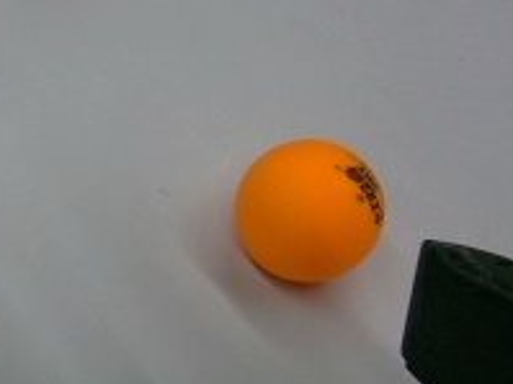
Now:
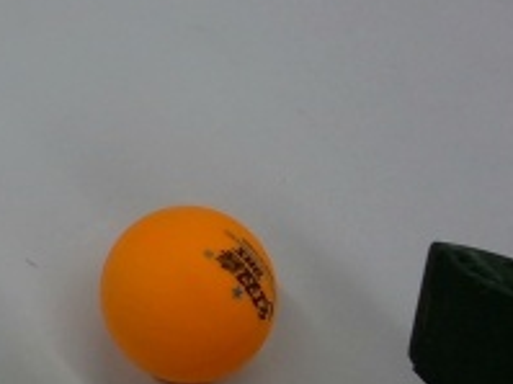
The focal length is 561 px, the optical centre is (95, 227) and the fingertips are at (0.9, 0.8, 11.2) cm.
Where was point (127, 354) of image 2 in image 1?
[255, 256]
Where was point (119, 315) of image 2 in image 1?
[253, 222]
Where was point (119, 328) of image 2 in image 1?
[252, 233]
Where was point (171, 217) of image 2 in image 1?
[297, 148]
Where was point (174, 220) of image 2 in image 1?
[300, 149]
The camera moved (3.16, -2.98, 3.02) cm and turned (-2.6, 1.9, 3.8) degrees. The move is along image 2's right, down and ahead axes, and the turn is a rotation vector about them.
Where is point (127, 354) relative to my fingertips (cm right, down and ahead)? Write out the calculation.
In image 1: (255, 256)
Lens distortion: small
Without the rotation = (255, 256) rotated by (2.6, -1.9, -3.8) degrees = (236, 220)
Shift in y = 220 - 354 = -134 px
Pixels from centre = 220 - 227 = -7 px
Depth = (focal length * move down - pixels from centre * move ahead) / shift = (561 * (-2.98) - (-7) * 3.02) / (-134) = (-1671.78 - (-21.14)) / (-134) = -1650.64 / (-134) = 12.3 cm
Right of the camera = (x - centre x) * depth / focal length = (127 - 95) * 12.3 / 561 = 0.7 cm
Down from the camera = (y - centre y) * depth / focal length = (354 - 227) * 12.3 / 561 = 2.8 cm
From the fingertips = (right, down, depth) - fingertips = (0.7, 2.8, 12.3) - (0.9, 0.8, 11.2) = (-0.2, 2.0, 1.1) cm
Between the fingers? no
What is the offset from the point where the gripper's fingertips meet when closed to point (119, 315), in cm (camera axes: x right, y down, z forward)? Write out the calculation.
In image 1: (253, 222)
Lens distortion: small
Without the rotation = (253, 222) rotated by (2.6, -1.9, -3.8) degrees = (232, 187)
Shift in y = 187 - 315 = -128 px
Pixels from centre = 187 - 227 = -40 px
Depth = (focal length * move down - pixels from centre * move ahead) / shift = (561 * (-2.98) - (-40) * 3.02) / (-128) = (-1671.78 - (-120.8)) / (-128) = -1550.98 / (-128) = 12.1 cm
Right of the camera = (x - centre x) * depth / focal length = (119 - 95) * 12.1 / 561 = 0.5 cm
Down from the camera = (y - centre y) * depth / focal length = (315 - 227) * 12.1 / 561 = 1.9 cm
From the fingertips = (right, down, depth) - fingertips = (0.5, 1.9, 12.1) - (0.9, 0.8, 11.2) = (-0.4, 1.1, 0.9) cm
Between the fingers? maybe
